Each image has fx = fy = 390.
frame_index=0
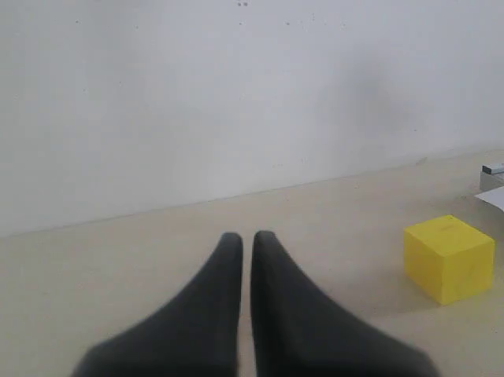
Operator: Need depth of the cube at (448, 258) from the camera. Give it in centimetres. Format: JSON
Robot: {"value_cm": 37.3}
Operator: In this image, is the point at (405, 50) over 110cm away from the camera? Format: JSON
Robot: {"value": false}
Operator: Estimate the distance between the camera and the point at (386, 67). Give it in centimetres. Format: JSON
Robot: {"value_cm": 63.9}
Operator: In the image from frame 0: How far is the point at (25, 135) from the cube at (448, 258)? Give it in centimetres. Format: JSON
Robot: {"value_cm": 58.1}
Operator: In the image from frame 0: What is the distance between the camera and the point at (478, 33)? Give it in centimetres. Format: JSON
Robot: {"value_cm": 64.1}
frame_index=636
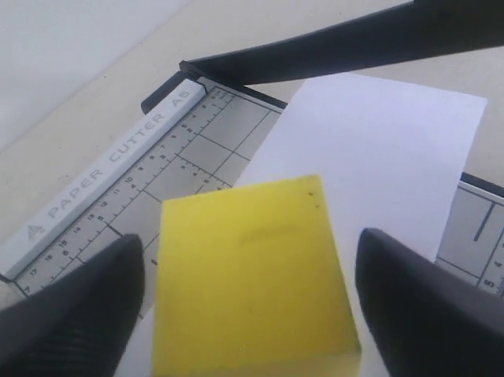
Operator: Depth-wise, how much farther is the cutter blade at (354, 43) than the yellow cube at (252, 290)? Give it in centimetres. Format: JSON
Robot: {"value_cm": 5.8}
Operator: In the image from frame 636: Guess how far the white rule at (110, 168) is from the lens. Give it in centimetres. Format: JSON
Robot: {"value_cm": 24.7}
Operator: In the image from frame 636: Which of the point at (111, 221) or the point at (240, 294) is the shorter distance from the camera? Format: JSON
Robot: {"value": "point at (240, 294)"}
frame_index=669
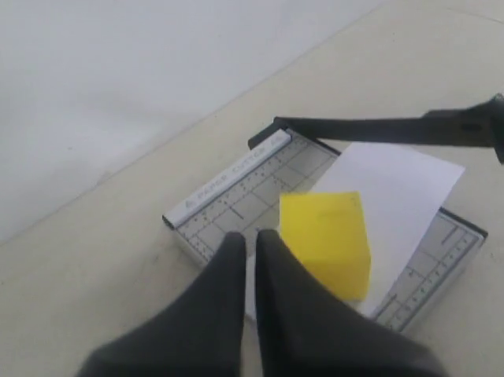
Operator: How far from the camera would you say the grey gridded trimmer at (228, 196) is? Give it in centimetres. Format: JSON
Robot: {"value_cm": 40.0}
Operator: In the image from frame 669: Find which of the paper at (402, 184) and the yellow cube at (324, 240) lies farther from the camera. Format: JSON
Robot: {"value": "paper"}
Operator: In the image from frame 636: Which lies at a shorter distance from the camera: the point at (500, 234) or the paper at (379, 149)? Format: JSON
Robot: {"value": "point at (500, 234)"}
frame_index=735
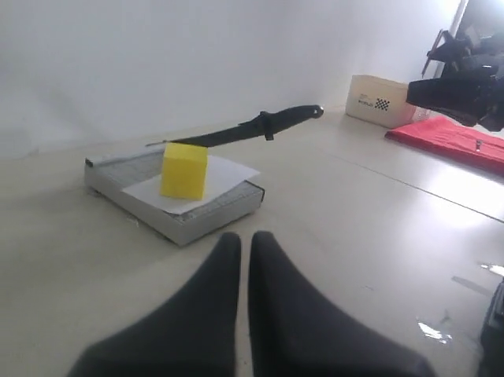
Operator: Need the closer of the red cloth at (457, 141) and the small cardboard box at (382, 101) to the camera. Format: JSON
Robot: {"value": "red cloth"}
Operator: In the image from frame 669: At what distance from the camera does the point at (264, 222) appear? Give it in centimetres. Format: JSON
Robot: {"value_cm": 37.3}
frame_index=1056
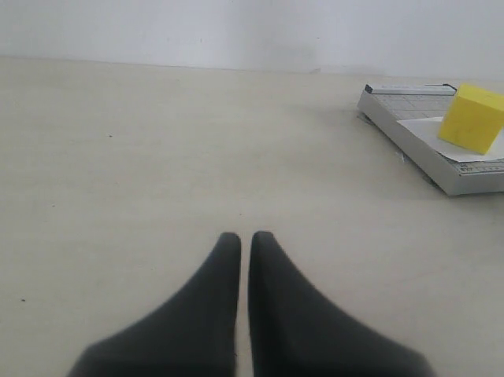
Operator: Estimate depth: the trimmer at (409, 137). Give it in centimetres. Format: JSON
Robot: {"value_cm": 52.6}
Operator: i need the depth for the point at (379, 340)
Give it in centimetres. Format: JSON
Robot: {"value_cm": 6.1}
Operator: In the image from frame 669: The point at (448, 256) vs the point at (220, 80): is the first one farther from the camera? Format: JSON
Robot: {"value": false}
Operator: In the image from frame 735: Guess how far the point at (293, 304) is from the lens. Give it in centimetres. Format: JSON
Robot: {"value_cm": 7.5}
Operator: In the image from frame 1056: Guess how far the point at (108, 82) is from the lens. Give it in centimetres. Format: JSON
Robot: {"value_cm": 56.7}
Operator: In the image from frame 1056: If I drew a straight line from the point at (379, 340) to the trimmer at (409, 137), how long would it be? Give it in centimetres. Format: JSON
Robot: {"value_cm": 51.0}
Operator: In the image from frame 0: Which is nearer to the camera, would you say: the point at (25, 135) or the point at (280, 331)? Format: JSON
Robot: {"value": "point at (280, 331)"}
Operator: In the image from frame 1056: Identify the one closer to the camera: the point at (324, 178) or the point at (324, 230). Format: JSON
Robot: {"value": "point at (324, 230)"}
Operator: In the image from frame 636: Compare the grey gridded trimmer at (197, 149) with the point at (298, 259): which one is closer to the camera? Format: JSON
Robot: {"value": "point at (298, 259)"}
